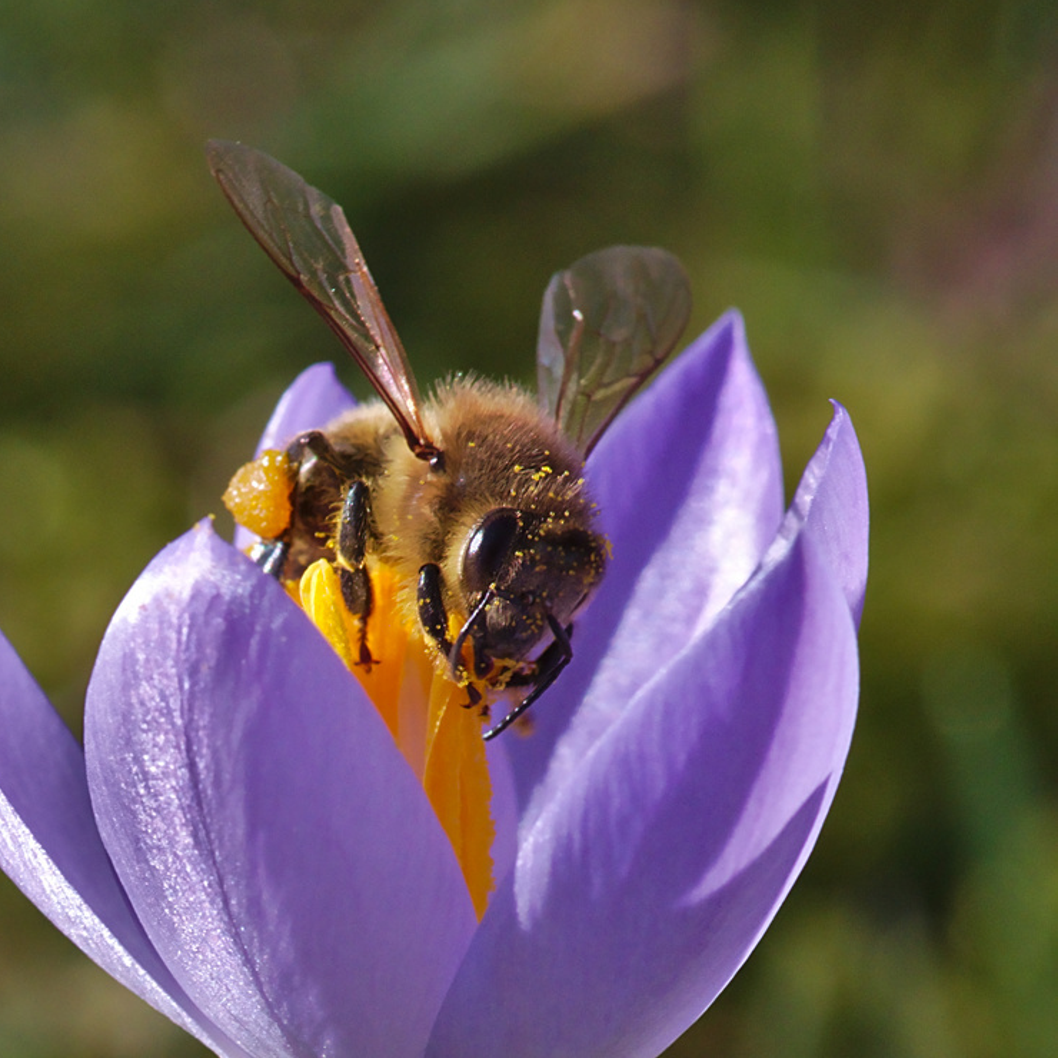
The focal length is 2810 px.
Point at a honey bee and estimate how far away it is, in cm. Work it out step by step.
Position in the image: (458, 446)
Endpoints: (253, 149), (545, 686)
Size in pixels = sqrt((545 - 253)^2 + (686 - 149)^2) = 611 px
True size ≈ 1.5 cm
Depth = focal length * true size / size in pixels = 2810 * 1.5 / 611 = 6.9 cm
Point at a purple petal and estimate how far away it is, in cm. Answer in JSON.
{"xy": [652, 862], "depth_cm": 5.5}
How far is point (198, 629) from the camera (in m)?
0.05
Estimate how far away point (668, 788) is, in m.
0.06
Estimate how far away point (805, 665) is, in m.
0.06
